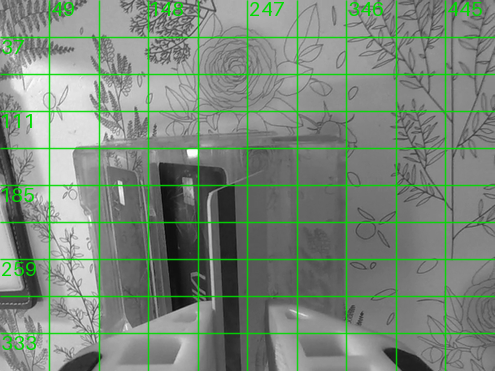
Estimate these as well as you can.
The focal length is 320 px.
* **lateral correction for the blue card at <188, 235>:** left
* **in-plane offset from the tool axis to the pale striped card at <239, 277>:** left 0.0 inches and up 0.6 inches
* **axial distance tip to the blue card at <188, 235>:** 1.5 inches
